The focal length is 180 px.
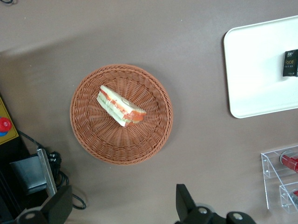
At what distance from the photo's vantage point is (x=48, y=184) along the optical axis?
536 millimetres

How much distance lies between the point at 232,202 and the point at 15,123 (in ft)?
2.548

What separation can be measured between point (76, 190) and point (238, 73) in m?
0.654

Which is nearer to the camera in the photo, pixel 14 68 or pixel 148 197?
pixel 14 68

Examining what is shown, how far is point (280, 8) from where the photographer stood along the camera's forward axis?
50.9cm

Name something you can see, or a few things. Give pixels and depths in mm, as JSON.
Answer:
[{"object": "basket", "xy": [89, 136], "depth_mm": 548}]

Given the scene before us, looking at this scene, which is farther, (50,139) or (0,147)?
(50,139)

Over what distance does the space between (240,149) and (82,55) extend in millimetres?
581

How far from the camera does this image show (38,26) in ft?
1.695

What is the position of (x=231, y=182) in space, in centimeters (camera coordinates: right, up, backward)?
(28.1, -23.4, -61.9)

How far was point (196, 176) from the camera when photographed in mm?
615

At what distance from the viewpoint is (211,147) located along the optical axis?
1.947 feet

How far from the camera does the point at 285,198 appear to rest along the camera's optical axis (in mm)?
629

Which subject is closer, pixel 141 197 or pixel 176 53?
pixel 176 53

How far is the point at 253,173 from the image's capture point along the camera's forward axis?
613 mm

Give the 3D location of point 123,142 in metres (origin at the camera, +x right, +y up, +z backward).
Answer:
(-0.084, -0.089, -0.572)

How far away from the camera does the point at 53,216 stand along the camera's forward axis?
0.366 ft

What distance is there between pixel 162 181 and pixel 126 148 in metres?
0.177
